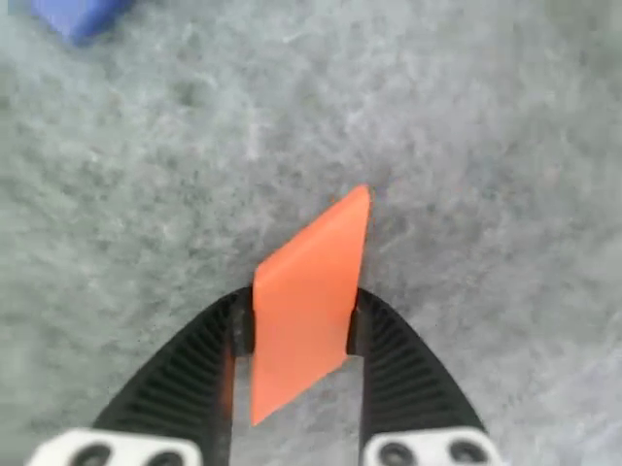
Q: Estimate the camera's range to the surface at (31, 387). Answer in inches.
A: 5.1 inches
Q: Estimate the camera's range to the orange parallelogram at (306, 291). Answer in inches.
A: 4.6 inches
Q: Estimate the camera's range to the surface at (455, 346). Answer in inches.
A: 5.6 inches
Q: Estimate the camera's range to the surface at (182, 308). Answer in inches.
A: 4.9 inches
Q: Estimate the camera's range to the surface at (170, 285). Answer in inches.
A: 4.7 inches
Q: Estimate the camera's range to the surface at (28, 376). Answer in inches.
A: 5.0 inches
